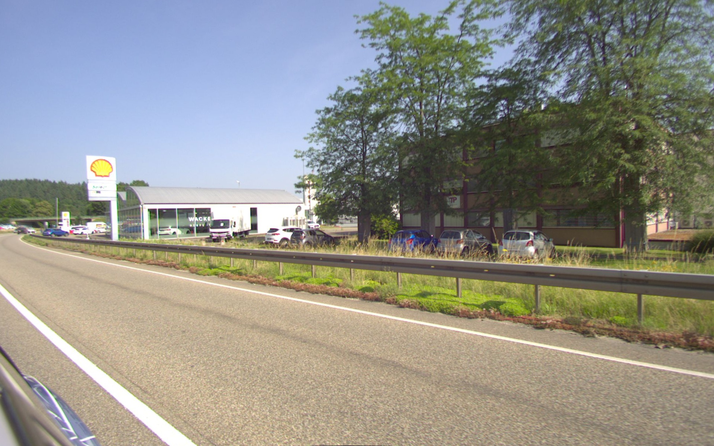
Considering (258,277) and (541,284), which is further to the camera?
(258,277)

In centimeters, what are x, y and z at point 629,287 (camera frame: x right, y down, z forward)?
(361, 83, 482)

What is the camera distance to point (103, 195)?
1166 inches

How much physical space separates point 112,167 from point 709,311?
35.5 metres

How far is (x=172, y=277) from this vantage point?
11.5 metres

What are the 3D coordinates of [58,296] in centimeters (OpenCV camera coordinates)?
(-655, 163, 831)

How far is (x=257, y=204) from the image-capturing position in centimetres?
4966

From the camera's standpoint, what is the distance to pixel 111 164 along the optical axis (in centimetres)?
3015

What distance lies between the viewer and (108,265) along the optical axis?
15694 millimetres

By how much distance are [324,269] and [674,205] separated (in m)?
14.6

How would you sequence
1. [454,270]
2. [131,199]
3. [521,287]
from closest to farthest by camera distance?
[454,270], [521,287], [131,199]

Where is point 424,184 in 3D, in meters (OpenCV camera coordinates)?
(5.24, -2.61, 26.48)

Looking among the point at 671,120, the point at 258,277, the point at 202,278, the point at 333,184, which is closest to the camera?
the point at 258,277

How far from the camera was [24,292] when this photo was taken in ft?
29.9

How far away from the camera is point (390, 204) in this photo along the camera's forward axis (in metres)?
24.6

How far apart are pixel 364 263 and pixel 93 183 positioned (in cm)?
2995

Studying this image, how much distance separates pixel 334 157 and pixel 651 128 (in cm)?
2302

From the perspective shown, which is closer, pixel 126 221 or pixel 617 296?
pixel 617 296

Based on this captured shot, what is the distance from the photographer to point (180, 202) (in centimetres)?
4378

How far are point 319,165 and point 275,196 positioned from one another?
24869 millimetres

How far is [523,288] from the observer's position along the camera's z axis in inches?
271

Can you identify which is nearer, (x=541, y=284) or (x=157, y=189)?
(x=541, y=284)

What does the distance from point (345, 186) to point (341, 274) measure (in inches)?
727
